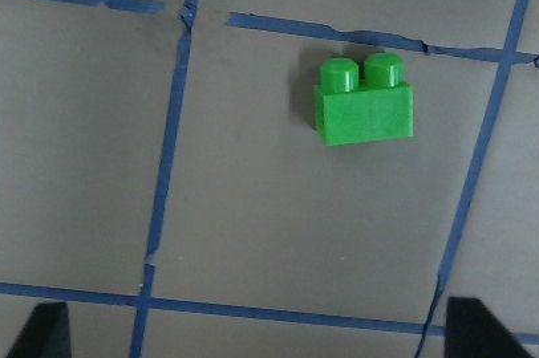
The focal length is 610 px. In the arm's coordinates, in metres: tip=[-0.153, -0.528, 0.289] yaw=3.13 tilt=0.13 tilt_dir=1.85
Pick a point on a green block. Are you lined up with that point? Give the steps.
Green block: at (367, 102)
Going straight down, the gripper lands at: (210, 83)
Offset right in the picture ≈ 0.109 m
Offset up in the picture ≈ -0.011 m
Picture right, in the arm's axes = (cos(yaw), sin(yaw)) = (cos(3.13), sin(3.13)) = (-1.000, 0.012)
Picture up, in the arm's axes = (-sin(yaw), cos(yaw)) = (-0.012, -1.000)
Move = offset right × picture right + offset up × picture up = 0.109 × (-1.000, 0.012) + (-0.011) × (-0.012, -1.000) = (-0.109, 0.012) m
Target = tip + move = (-0.153, -0.528) + (-0.109, 0.012) = (-0.262, -0.516) m
Distance to move = √((-0.109)² + 0.012²) = 0.110 m
Lined up (within 0.02 m)? 0.110 ≥ 0.02, so no
